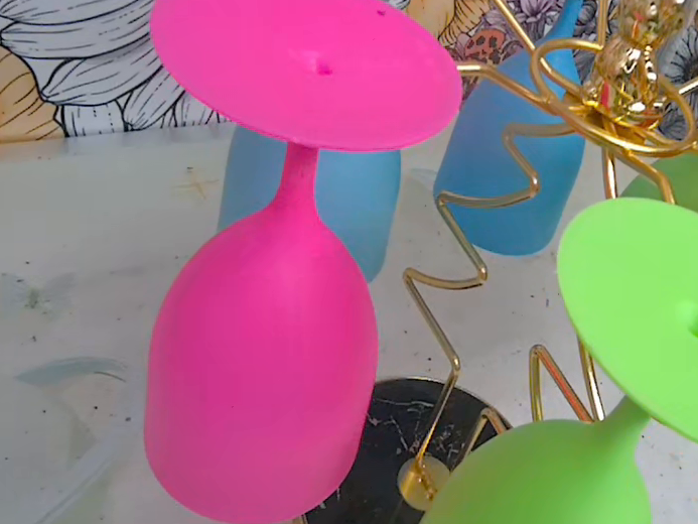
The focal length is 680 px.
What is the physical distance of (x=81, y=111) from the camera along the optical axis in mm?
640

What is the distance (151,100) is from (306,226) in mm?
479

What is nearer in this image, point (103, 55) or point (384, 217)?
point (384, 217)

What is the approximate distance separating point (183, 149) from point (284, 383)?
44.0 centimetres

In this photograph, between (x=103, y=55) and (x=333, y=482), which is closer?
(x=333, y=482)

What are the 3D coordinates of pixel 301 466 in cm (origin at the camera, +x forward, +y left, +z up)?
(25.4, 1.4, -6.8)

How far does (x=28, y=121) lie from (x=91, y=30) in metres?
0.09

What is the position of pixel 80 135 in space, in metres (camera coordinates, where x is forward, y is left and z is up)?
(0.654, 0.209, 0.098)

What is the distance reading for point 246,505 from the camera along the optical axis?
26.4cm

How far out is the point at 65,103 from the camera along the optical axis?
0.63 m

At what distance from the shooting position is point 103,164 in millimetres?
610

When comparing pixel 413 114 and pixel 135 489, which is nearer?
pixel 413 114

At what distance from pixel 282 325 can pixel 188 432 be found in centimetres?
5.2

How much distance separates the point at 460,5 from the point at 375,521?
51.7 cm

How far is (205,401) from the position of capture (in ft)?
0.78

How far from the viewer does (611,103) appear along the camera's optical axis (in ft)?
0.76

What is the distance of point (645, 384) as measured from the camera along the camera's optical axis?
0.12 m

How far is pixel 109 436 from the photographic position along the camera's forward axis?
1.474 ft

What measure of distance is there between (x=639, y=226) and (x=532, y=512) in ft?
0.27

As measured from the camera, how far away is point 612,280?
144 mm

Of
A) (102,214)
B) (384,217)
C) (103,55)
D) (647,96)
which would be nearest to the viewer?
(647,96)

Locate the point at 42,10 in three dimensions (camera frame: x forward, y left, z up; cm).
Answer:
(57.6, 20.8, 16.9)

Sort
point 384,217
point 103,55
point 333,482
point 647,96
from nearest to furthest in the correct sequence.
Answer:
point 647,96
point 333,482
point 384,217
point 103,55
